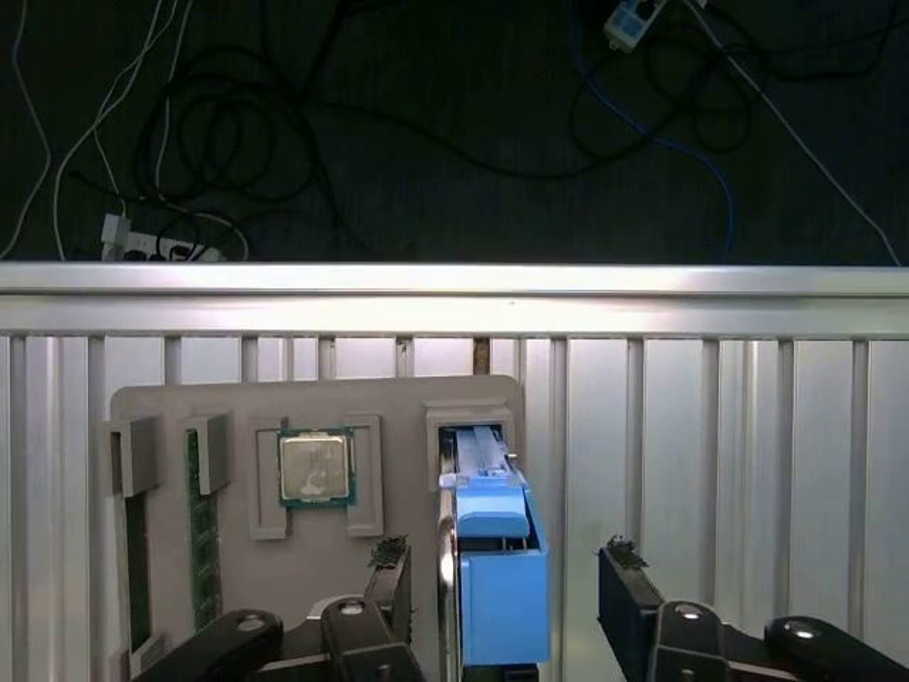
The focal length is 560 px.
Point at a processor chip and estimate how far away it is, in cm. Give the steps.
Location: (314, 458)
Edge pixels: (314, 431), (316, 505)
Span in the image = sqrt((316 - 314)^2 + (505 - 431)^2) = 74 px
Actual span ≈ 3.6 cm
Depth = focal length * actual span / span in the image = 560 * 3.6 / 74 = 27.2 cm
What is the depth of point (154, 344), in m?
0.286
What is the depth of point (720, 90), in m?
1.094
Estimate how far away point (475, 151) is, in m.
1.088
